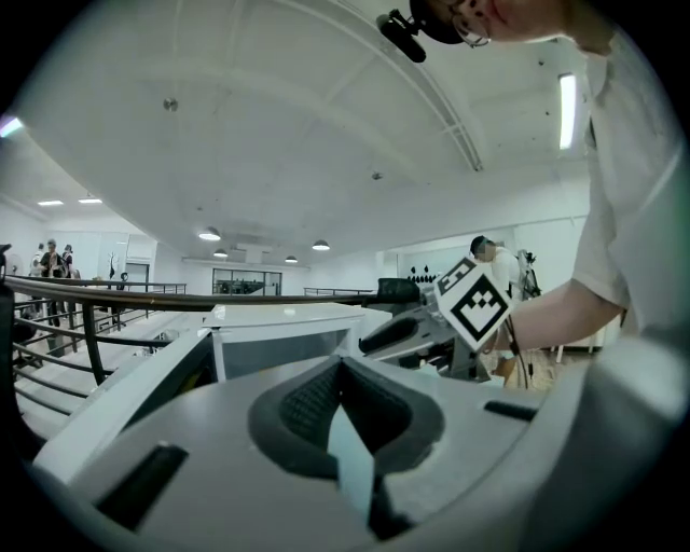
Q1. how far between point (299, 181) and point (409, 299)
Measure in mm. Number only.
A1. 3502

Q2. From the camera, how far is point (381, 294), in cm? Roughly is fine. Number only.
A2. 104

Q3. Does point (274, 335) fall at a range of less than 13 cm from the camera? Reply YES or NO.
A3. NO

